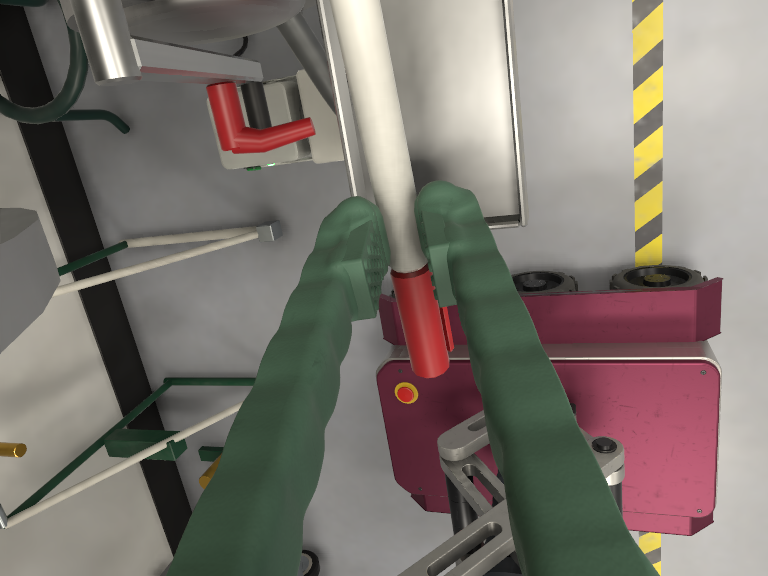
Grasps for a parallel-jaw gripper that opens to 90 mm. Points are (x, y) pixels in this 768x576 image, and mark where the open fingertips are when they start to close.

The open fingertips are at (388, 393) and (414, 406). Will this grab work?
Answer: No

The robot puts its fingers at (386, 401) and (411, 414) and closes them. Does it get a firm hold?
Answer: No

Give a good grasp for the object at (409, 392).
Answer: [[393, 386], [419, 399]]

